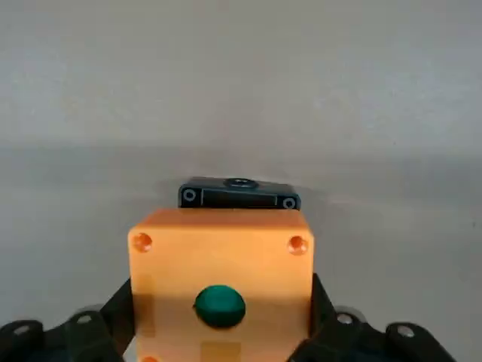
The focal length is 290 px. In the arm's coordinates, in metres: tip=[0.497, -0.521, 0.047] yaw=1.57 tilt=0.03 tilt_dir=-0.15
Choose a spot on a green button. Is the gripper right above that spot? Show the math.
Green button: pixel (220, 306)
Spot straight below the gripper: (226, 280)
Offset right in the picture ≈ 0.000 m
Offset up in the picture ≈ 0.003 m
Picture right, in the arm's axes = (cos(yaw), sin(yaw)) = (cos(1.57), sin(1.57)) = (0.001, 1.000)
Picture up, in the arm's axes = (-sin(yaw), cos(yaw)) = (-1.000, 0.001)
Move = offset right × picture right + offset up × picture up = 0.000 × (0.001, 1.000) + 0.003 × (-1.000, 0.001) = (-0.003, 0.000) m
New position = tip + move = (0.497, -0.521) + (-0.003, 0.000) = (0.494, -0.521) m
Distance to move = √((-0.003)² + 0.000²) = 0.003 m
Lined up (within 0.02 m)? 0.003 < 0.02, so yes
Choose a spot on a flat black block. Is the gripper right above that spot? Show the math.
Flat black block: pixel (240, 194)
Spot straight below the gripper: (226, 280)
Offset right in the picture ≈ 0.008 m
Offset up in the picture ≈ 0.043 m
Picture right, in the arm's axes = (cos(yaw), sin(yaw)) = (cos(1.57), sin(1.57)) = (0.001, 1.000)
Picture up, in the arm's axes = (-sin(yaw), cos(yaw)) = (-1.000, 0.001)
Move = offset right × picture right + offset up × picture up = 0.008 × (0.001, 1.000) + 0.043 × (-1.000, 0.001) = (-0.043, 0.008) m
New position = tip + move = (0.497, -0.521) + (-0.043, 0.008) = (0.454, -0.513) m
Distance to move = √((-0.043)² + 0.008²) = 0.044 m
Lined up (within 0.02 m)? 0.044 ≥ 0.02, so no
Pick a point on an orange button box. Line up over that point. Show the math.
Orange button box: pixel (218, 256)
Spot straight below the gripper: (226, 280)
Offset right in the picture ≈ 0.000 m
Offset up in the picture ≈ 0.026 m
Picture right, in the arm's axes = (cos(yaw), sin(yaw)) = (cos(1.57), sin(1.57)) = (0.001, 1.000)
Picture up, in the arm's axes = (-sin(yaw), cos(yaw)) = (-1.000, 0.001)
Move = offset right × picture right + offset up × picture up = 0.000 × (0.001, 1.000) + 0.026 × (-1.000, 0.001) = (-0.026, 0.000) m
New position = tip + move = (0.497, -0.521) + (-0.026, 0.000) = (0.471, -0.521) m
Distance to move = √((-0.026)² + 0.000²) = 0.026 m
Lined up to begin with (within 0.02 m)? 0.026 ≥ 0.02, so no
